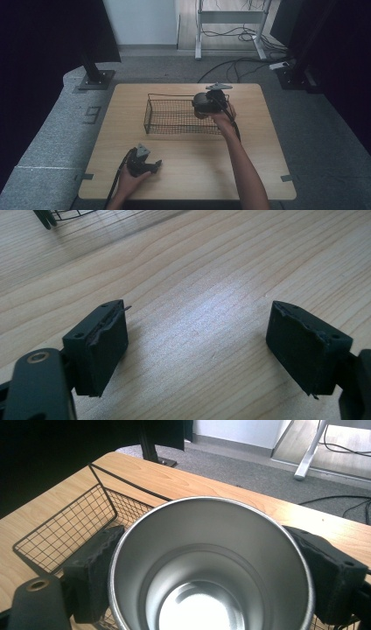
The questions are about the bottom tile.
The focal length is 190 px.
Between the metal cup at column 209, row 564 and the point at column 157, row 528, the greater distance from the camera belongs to the metal cup at column 209, row 564.
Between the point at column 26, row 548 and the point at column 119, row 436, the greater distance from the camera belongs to the point at column 119, row 436.
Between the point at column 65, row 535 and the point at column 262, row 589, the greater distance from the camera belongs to the point at column 65, row 535.
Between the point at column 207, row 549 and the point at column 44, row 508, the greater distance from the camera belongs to the point at column 44, row 508.
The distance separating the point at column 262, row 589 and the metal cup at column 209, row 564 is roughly 3.0 centimeters.
